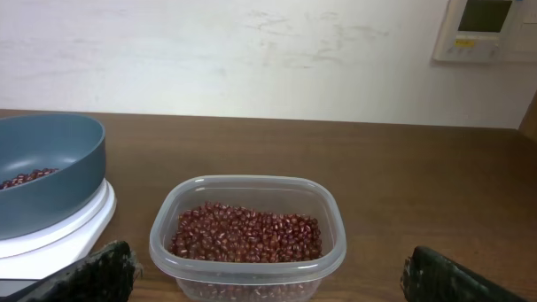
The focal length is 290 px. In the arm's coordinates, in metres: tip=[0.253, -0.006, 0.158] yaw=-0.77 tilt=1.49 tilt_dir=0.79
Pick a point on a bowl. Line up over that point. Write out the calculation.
Bowl: at (40, 141)
Where the gripper would land: below the picture
Offset right in the picture ≈ -0.285 m
Offset up in the picture ≈ 0.245 m
Picture right, in the arm's axes = (cos(yaw), sin(yaw)) = (cos(-0.77), sin(-0.77)) = (0.718, -0.696)
Picture up, in the arm's axes = (-sin(yaw), cos(yaw)) = (0.696, 0.718)
Move = offset right × picture right + offset up × picture up = -0.285 × (0.718, -0.696) + 0.245 × (0.696, 0.718) = (-0.034, 0.374) m
New position = tip + move = (0.253, -0.006) + (-0.034, 0.374) = (0.219, 0.368) m
Length of the move = √((-0.034)² + 0.374²) = 0.376 m
Lined up before moving (within 0.02 m)? 0.376 ≥ 0.02, so no
